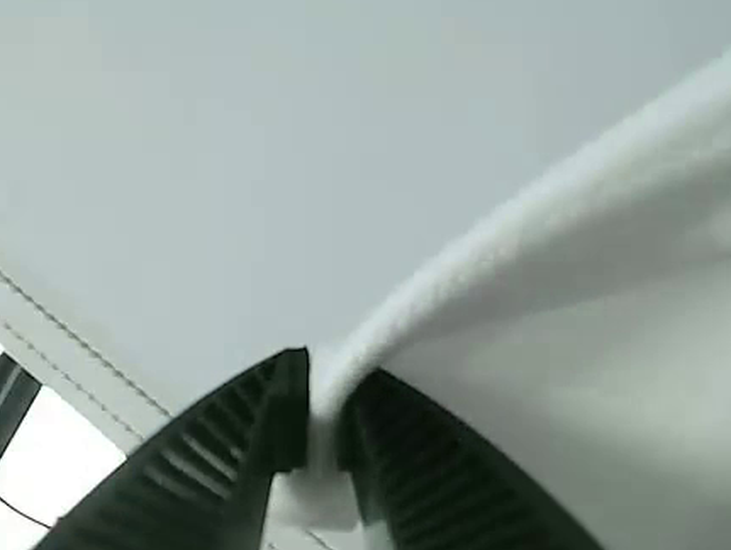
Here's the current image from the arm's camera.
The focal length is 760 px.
How much farther off is the spot at (116, 97) than the spot at (214, 520) (centimetres)? Answer in a sentence.
Answer:
Depth difference is 62.7 cm.
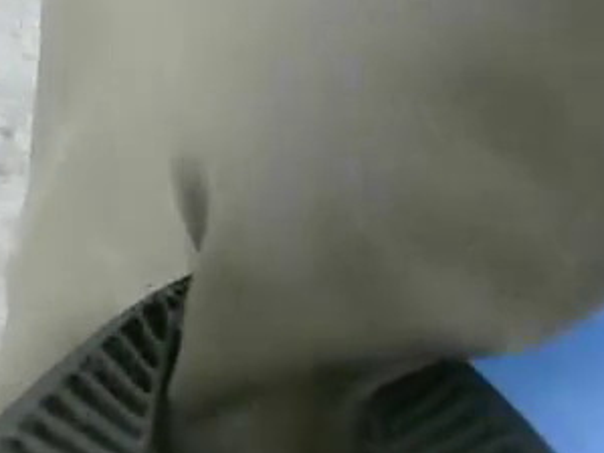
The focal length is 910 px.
How much farther off is the spot at (13, 81) than the spot at (342, 371) (centimetres)? Answer in a sentence.
Answer:
Depth difference is 13.1 cm.
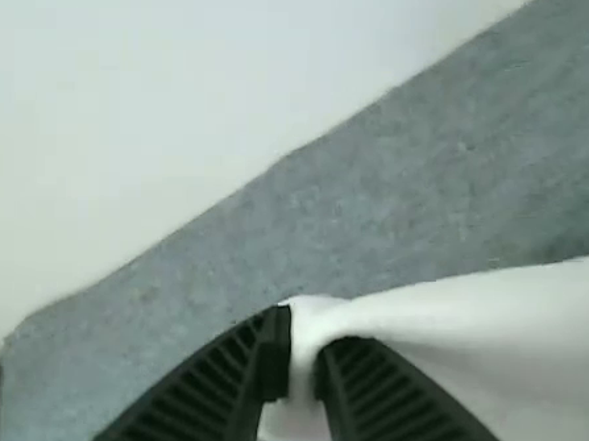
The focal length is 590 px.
How much farther off is the spot at (38, 26) than the spot at (572, 237) (centimetres)? Answer in a sentence.
Answer:
Depth difference is 8.0 cm.
